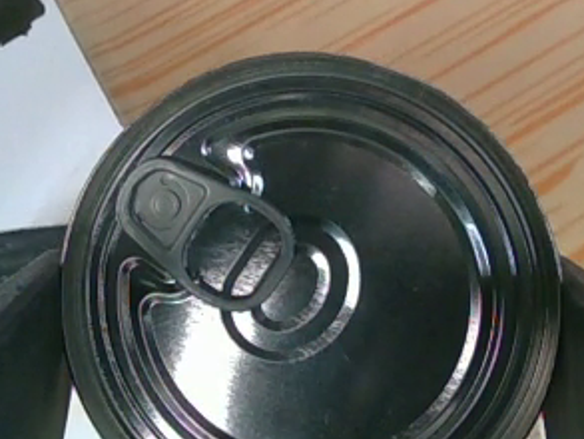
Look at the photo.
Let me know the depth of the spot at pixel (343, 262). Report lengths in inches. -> 5.0 in
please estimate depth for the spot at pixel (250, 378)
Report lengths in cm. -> 12.7 cm
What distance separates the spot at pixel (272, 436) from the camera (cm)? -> 12.6 cm
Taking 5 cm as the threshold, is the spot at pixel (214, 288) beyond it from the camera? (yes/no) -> yes
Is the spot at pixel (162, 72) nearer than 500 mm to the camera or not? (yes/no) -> yes
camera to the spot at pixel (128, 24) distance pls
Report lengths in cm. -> 32.2 cm
